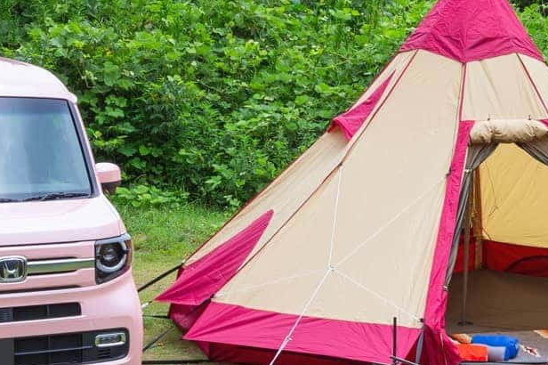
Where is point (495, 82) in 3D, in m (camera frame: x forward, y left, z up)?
(7.25, -1.53, 0.69)

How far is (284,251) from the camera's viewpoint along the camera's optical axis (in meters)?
6.97

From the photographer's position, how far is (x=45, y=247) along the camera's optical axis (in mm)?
5449

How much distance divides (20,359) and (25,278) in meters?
0.43

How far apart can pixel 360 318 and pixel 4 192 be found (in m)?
2.29

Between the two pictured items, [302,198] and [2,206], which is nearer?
[2,206]

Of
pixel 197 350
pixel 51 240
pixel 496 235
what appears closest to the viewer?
pixel 51 240

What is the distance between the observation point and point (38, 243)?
5445mm

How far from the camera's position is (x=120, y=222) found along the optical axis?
593cm

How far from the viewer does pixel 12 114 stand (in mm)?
6144

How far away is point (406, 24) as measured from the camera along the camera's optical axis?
13833 mm

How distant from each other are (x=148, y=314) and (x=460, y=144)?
2.85 m

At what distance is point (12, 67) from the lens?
6.45 meters

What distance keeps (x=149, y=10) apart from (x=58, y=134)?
27.7 ft

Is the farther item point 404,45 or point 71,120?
point 404,45

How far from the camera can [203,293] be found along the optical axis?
746 cm

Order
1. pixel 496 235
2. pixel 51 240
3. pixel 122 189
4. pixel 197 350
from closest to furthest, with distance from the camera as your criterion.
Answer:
pixel 51 240, pixel 197 350, pixel 496 235, pixel 122 189

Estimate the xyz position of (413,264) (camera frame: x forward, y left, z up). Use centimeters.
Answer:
(660, -87, -51)

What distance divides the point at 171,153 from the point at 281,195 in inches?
214

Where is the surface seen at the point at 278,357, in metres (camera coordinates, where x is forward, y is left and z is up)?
(6.58, -0.02, -1.09)

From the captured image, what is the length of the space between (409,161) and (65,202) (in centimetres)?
241

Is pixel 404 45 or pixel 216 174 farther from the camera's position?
pixel 216 174

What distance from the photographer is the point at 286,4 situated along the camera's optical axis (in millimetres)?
15304
